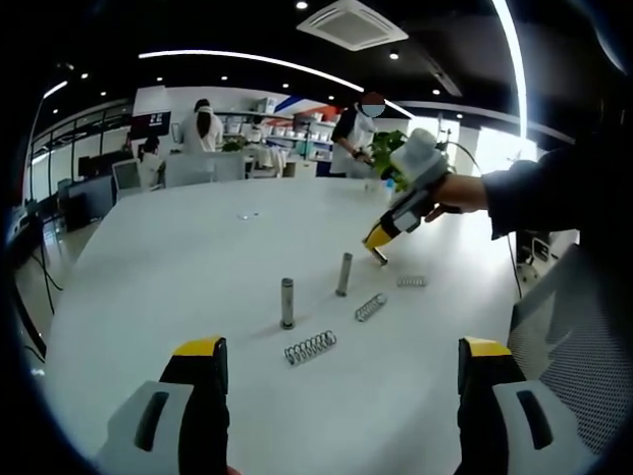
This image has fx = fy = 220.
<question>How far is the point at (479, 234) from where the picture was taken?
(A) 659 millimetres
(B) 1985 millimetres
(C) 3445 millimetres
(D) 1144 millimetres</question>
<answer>A</answer>
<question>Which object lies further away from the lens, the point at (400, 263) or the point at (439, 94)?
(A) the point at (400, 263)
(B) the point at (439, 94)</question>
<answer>B</answer>
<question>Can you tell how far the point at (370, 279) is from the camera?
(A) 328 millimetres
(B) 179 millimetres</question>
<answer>A</answer>
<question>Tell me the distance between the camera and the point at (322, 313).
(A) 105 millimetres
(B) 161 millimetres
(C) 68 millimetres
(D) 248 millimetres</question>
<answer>D</answer>
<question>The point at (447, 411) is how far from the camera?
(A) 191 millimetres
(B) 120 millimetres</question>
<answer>B</answer>
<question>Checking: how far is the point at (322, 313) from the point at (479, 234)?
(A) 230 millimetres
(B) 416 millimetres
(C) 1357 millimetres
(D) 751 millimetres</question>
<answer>D</answer>
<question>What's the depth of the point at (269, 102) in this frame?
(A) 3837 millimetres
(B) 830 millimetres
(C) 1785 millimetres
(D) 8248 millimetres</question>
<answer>A</answer>
